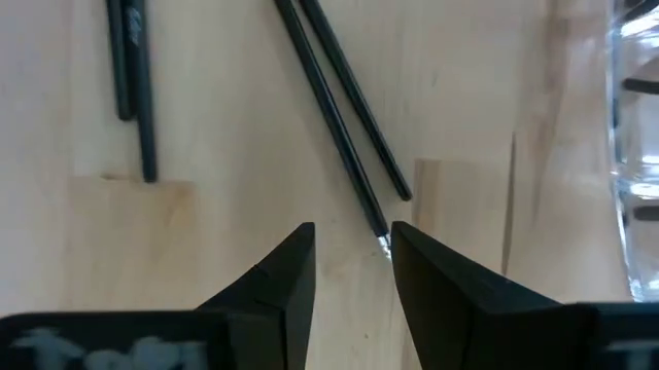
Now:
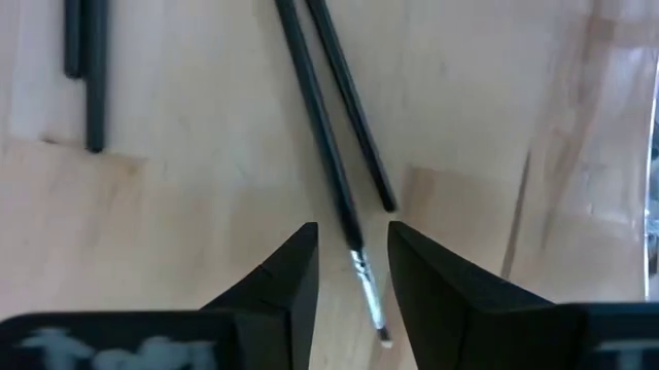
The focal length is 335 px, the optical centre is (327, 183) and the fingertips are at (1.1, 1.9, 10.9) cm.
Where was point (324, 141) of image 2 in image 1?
[346, 149]
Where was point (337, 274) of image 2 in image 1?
[367, 258]
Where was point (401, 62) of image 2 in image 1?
[401, 74]
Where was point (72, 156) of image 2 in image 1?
[130, 188]
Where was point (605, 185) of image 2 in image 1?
[578, 155]
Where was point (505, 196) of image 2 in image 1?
[498, 174]
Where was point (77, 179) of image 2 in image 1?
[137, 207]
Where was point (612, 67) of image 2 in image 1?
[572, 56]
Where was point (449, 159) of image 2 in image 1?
[450, 150]
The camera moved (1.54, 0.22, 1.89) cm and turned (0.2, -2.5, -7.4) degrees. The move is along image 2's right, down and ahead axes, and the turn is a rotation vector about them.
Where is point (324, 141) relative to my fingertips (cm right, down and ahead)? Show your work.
Same point in image 1: (346, 149)
Lens distortion: small
With the camera's turn undone = (346, 149) rotated by (-0.2, 2.5, 7.4) degrees = (365, 154)
Parallax in x = 365 - 324 = 41 px
Pixels from centre = 365 - 327 = 38 px
Depth = (focal length * move right - pixels from centre * move ahead) / parallax = (335 * 1.54 - 38 * 1.89) / 41 = (515.9 - 71.82) / 41 = 444.08 / 41 = 10.8 cm
Right of the camera = (x - centre x) * depth / focal length = (324 - 327) * 10.8 / 335 = -0.1 cm
Down from the camera = (y - centre y) * depth / focal length = (141 - 183) * 10.8 / 335 = -1.4 cm
From the fingertips = (right, down, depth) - fingertips = (-0.1, -1.4, 10.8) - (1.1, 1.9, 10.9) = (-1.2, -3.3, -0.1) cm
Would closing now pinch that exact spot? no
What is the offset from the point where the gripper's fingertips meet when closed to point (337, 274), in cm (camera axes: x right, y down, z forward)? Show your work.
Same point in image 1: (367, 258)
Lens distortion: small
With the camera's turn undone = (367, 258) rotated by (-0.2, 2.5, 7.4) degrees = (372, 265)
Parallax in x = 372 - 337 = 35 px
Pixels from centre = 372 - 327 = 45 px
Depth = (focal length * move right - pixels from centre * move ahead) / parallax = (335 * 1.54 - 45 * 1.89) / 35 = (515.9 - 85.05) / 35 = 430.85 / 35 = 12.3 cm
Right of the camera = (x - centre x) * depth / focal length = (337 - 327) * 12.3 / 335 = 0.4 cm
Down from the camera = (y - centre y) * depth / focal length = (274 - 183) * 12.3 / 335 = 3.3 cm
From the fingertips = (right, down, depth) - fingertips = (0.4, 3.3, 12.3) - (1.1, 1.9, 10.9) = (-0.7, 1.4, 1.4) cm
Would closing now pinch that exact spot? no
